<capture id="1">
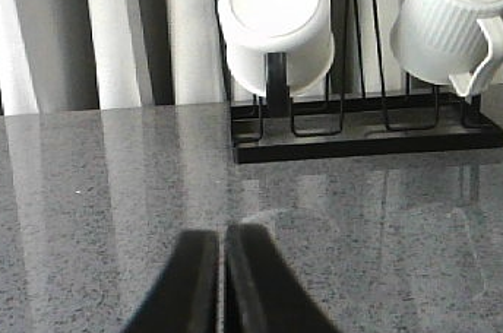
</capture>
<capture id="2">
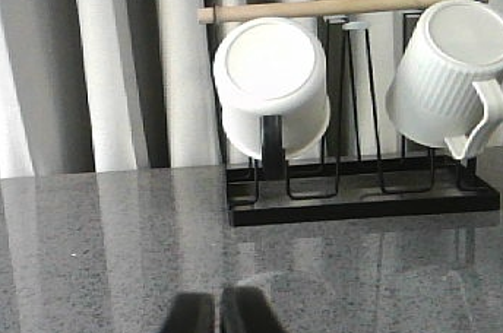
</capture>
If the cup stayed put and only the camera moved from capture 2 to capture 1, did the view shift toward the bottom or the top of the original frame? the bottom
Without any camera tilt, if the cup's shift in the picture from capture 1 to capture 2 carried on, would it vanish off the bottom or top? bottom
